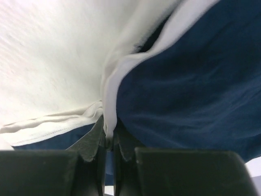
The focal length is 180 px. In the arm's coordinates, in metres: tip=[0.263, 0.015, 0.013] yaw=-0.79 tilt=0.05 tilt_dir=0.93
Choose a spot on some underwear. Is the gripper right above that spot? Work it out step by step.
Underwear: pixel (206, 82)
Where the gripper would land: (108, 116)
Offset right in the picture ~ 0.066 m
Offset up in the picture ~ 0.042 m
Picture right, in the arm's axes = (cos(yaw), sin(yaw)) = (cos(-0.79), sin(-0.79)) = (0.704, -0.710)
Picture up, in the arm's axes = (-sin(yaw), cos(yaw)) = (0.710, 0.704)
Move = offset right * picture right + offset up * picture up = 0.066 * (0.704, -0.710) + 0.042 * (0.710, 0.704) = (0.076, -0.017) m
Target = tip + move = (0.263, 0.015) + (0.076, -0.017) = (0.339, -0.002) m
Length of the move = sqrt(0.076**2 + (-0.017)**2) = 0.078 m
Lined up (within 0.02 m)? 0.078 >= 0.02, so no
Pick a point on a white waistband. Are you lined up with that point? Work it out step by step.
White waistband: pixel (114, 94)
Where the gripper would land: (108, 116)
Offset right in the picture ~ 0.004 m
Offset up in the picture ~ 0.031 m
Picture right, in the arm's axes = (cos(yaw), sin(yaw)) = (cos(-0.79), sin(-0.79)) = (0.704, -0.710)
Picture up, in the arm's axes = (-sin(yaw), cos(yaw)) = (0.710, 0.704)
Move = offset right * picture right + offset up * picture up = 0.004 * (0.704, -0.710) + 0.031 * (0.710, 0.704) = (0.025, 0.019) m
Target = tip + move = (0.263, 0.015) + (0.025, 0.019) = (0.288, 0.034) m
Length of the move = sqrt(0.025**2 + 0.019**2) = 0.031 m
Lined up (within 0.02 m)? 0.031 >= 0.02, so no
